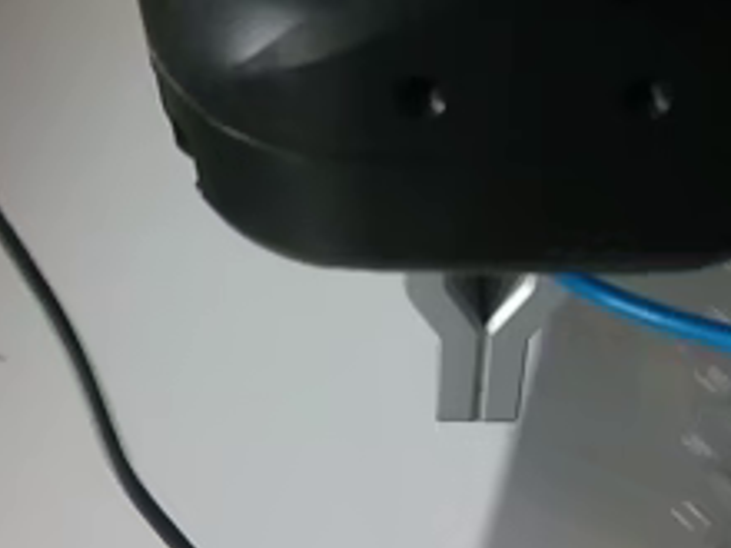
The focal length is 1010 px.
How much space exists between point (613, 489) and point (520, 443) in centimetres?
2.9

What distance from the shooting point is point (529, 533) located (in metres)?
0.25

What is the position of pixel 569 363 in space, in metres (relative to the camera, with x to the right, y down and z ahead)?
(0.057, 0.025, 0.279)

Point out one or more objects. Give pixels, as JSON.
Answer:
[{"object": "loose black wire", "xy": [81, 363]}]

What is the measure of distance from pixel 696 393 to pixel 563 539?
0.05m

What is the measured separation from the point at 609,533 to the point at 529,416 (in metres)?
0.04

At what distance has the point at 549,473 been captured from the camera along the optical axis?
0.854 ft

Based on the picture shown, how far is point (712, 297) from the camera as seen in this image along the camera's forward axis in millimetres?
279

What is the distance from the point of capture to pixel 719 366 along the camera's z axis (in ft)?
0.87

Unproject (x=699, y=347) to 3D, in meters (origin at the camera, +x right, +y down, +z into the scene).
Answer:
(0.090, 0.020, 0.270)

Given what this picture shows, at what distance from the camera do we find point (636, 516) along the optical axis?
246mm

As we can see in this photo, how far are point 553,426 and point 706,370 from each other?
43mm

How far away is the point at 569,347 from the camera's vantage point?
0.28m

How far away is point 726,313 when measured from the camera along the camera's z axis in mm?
274

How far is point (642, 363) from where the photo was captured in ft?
0.89
